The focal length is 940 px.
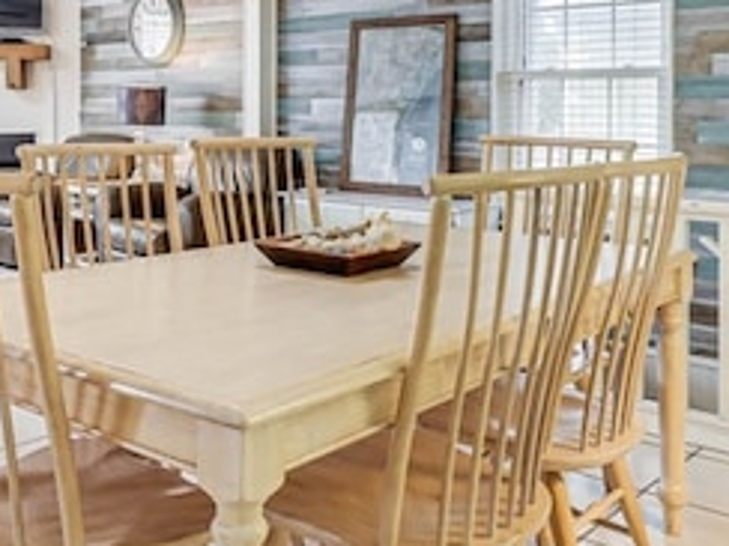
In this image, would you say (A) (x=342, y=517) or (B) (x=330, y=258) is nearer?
(A) (x=342, y=517)

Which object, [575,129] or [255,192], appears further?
[575,129]

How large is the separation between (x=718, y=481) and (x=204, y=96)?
425 centimetres

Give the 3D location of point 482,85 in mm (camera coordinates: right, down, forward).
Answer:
(609, -1009, 4983)

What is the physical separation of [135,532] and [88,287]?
2.03ft

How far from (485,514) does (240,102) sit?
189 inches

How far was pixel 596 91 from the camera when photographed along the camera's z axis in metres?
4.73

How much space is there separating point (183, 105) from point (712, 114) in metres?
3.63

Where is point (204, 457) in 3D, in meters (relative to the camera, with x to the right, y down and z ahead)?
(-0.24, 0.26, 1.39)

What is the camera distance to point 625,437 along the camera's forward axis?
2268mm

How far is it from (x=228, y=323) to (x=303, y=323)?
142mm

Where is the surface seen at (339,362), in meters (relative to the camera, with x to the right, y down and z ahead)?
(-0.05, 0.14, 1.57)

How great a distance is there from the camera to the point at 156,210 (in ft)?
17.7

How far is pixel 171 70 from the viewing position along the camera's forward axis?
6.60 m

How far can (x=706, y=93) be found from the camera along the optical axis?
171 inches

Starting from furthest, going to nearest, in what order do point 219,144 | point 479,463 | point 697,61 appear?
point 697,61, point 219,144, point 479,463

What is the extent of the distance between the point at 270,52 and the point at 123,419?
15.0 feet

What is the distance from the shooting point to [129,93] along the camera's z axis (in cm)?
647

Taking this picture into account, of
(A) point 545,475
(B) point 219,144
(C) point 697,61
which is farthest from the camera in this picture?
(C) point 697,61

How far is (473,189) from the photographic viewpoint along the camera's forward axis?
1.40 meters

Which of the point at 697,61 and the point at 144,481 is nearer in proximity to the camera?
the point at 144,481

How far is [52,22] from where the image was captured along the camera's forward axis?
7.27 m

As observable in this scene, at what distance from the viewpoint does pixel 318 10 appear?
5572 millimetres
